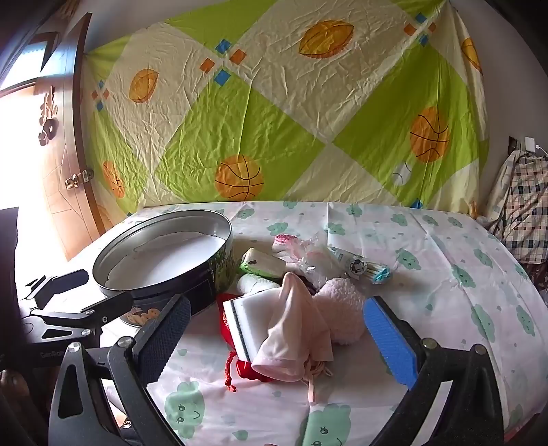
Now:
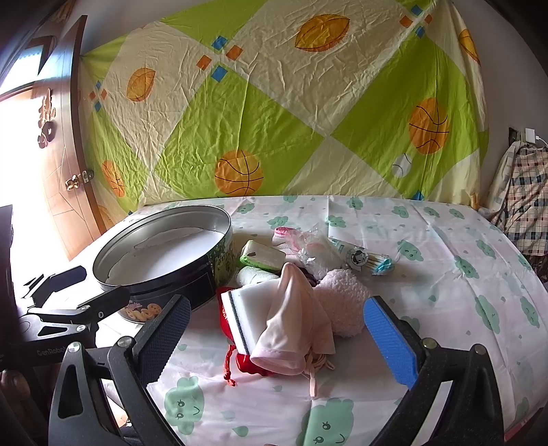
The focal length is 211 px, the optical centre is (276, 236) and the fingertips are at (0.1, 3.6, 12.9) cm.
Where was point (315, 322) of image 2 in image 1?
[315, 330]
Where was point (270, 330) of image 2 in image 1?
[272, 339]
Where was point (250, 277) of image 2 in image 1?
[250, 284]
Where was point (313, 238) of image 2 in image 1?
[314, 247]
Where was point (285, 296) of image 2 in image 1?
[286, 305]
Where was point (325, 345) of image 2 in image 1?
[324, 352]
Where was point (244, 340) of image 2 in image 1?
[245, 348]
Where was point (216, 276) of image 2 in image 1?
[216, 282]
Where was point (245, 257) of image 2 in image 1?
[245, 265]
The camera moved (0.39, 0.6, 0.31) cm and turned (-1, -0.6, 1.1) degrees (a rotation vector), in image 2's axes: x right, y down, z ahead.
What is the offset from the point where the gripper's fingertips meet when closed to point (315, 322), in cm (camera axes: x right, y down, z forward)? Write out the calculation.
In image 1: (315, 330)
Lens distortion: small
With the camera's turn undone = (315, 330) rotated by (1, 0.6, -1.1) degrees = (319, 325)
Parallax in x = 319 − 315 = 4 px, too small to triangulate
Estimated depth ≈ 18.6 cm
Right of the camera ≈ 3.7 cm
Down from the camera ≈ 8.1 cm
From the fingertips = (right, down, depth) − fingertips = (3.7, 8.1, 18.6) − (0.1, 3.6, 12.9) = (3.6, 4.5, 5.7) cm
If I closed now, would that point be between the fingertips? no
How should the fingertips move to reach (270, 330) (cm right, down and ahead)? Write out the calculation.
In image 1: (272, 339)
Lens distortion: small
With the camera's turn undone = (272, 339) rotated by (1, 0.6, -1.1) degrees = (276, 335)
Parallax in x = 276 − 270 = 6 px, too small to triangulate
Estimated depth ≈ 13.9 cm
Right of the camera ≈ -0.4 cm
Down from the camera ≈ 6.7 cm
From the fingertips = (right, down, depth) − fingertips = (-0.4, 6.7, 13.9) − (0.1, 3.6, 12.9) = (-0.5, 3.1, 1.0) cm
If I closed now, would that point be between the fingertips? no
